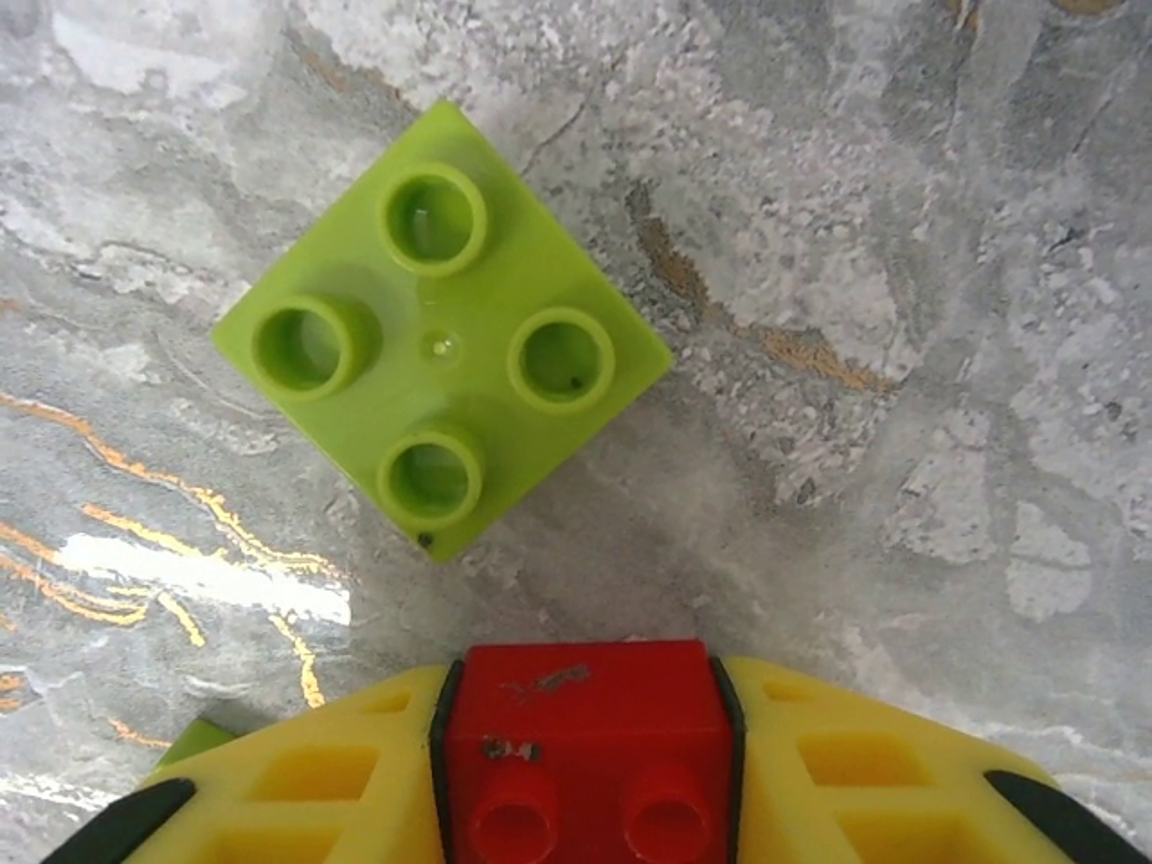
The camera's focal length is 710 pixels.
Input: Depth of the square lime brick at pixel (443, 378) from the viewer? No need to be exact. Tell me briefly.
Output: Close to 66 mm.
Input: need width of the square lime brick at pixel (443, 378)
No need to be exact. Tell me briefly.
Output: Around 31 mm, I'd say.
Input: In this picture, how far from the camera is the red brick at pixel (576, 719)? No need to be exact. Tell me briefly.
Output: Close to 78 mm.
